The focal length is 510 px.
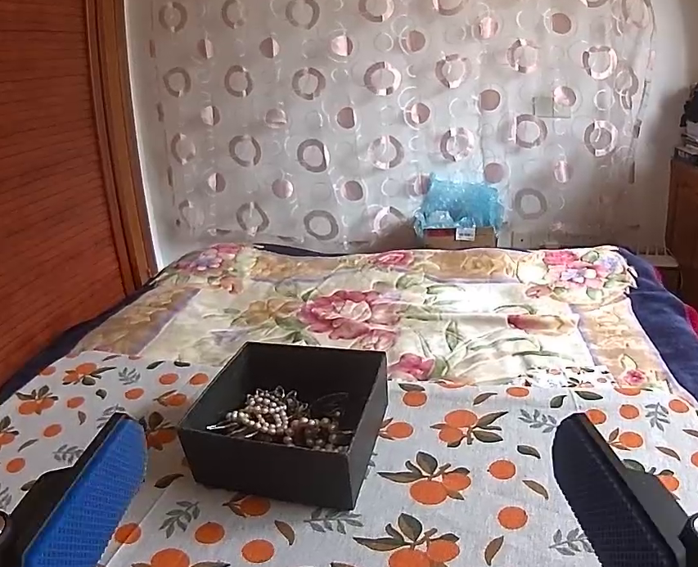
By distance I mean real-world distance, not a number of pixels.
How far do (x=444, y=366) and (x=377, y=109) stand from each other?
4.663 ft

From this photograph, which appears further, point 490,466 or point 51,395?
point 51,395

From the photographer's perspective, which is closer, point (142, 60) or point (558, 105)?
point (558, 105)

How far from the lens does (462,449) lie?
0.373m

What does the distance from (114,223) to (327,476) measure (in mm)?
1302

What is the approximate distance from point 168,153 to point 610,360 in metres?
2.114

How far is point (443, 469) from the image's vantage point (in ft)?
1.165

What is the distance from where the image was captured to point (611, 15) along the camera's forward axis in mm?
1698

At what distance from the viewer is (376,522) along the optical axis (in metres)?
0.314

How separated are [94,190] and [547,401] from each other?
4.282 feet

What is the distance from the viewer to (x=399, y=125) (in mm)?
2087

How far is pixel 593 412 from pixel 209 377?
368 mm

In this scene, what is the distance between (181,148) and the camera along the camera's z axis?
7.445 feet

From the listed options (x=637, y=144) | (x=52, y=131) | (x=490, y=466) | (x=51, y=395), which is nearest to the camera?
(x=490, y=466)

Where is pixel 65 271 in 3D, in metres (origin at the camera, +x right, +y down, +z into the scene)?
(-0.743, -0.031, 1.177)

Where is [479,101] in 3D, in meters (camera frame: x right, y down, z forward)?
(0.555, -0.772, 1.991)

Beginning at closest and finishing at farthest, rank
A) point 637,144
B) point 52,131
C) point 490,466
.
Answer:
point 490,466
point 52,131
point 637,144

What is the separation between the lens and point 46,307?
109.8 centimetres

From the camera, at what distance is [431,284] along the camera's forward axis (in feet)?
4.555

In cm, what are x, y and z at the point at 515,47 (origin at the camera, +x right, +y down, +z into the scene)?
(69.2, -98.0, 185.7)

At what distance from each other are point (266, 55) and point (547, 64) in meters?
1.214

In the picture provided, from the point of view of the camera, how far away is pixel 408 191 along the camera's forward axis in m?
2.190

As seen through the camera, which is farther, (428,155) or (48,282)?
(428,155)
